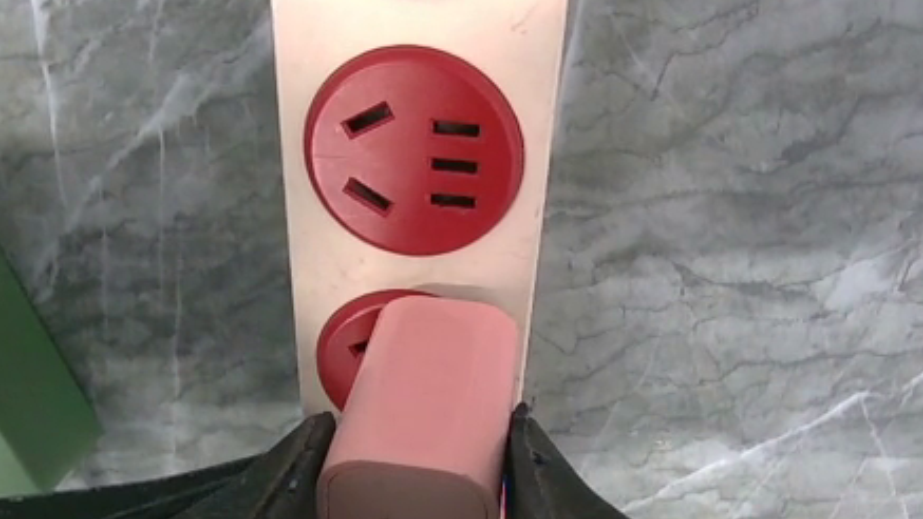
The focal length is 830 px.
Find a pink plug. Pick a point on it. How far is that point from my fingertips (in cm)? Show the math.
Where the fingertips would meet: at (416, 434), depth ≈ 14.9 cm
Pink plug: at (410, 484), depth ≈ 12.2 cm
Ahead = object depth − fingertip depth = 12.2 − 14.9 = -2.7 cm
Right of the fingertips ≈ 0.0 cm
Down from the fingertips ≈ 0.4 cm
Distance = √(ahead² + right² + down²) = √((-2.7)² + 0.0² + 0.4²) = 2.7 cm
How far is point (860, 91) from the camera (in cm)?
14.8
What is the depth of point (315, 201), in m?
0.147
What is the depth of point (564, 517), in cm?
9.5
